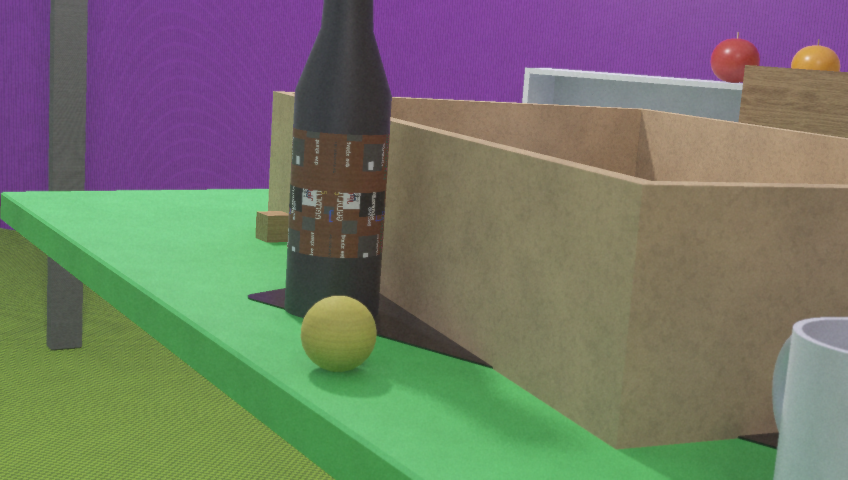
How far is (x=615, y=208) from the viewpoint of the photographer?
0.509 meters

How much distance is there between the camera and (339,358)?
0.581 metres

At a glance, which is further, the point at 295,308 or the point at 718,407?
the point at 295,308

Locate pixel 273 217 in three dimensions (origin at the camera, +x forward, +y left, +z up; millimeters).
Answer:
(946, 125, 19)

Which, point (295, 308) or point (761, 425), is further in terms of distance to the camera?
point (295, 308)

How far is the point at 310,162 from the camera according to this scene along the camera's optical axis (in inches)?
26.92

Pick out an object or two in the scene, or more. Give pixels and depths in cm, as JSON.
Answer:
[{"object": "ball", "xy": [338, 333], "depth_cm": 57.7}]

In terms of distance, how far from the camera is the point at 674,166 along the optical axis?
3.672 feet

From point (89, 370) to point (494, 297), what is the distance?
2.197 m

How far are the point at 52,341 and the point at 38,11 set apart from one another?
5.815ft

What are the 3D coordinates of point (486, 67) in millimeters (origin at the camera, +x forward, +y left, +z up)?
(3451, -190, 524)

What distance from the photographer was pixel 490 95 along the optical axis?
136.15 inches

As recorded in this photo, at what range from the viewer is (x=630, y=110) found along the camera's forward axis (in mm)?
1167

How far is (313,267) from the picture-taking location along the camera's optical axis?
692 millimetres

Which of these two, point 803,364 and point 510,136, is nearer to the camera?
point 803,364

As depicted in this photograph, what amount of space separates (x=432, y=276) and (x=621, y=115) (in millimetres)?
526

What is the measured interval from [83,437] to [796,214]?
193.1 centimetres

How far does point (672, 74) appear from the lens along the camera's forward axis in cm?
323.4
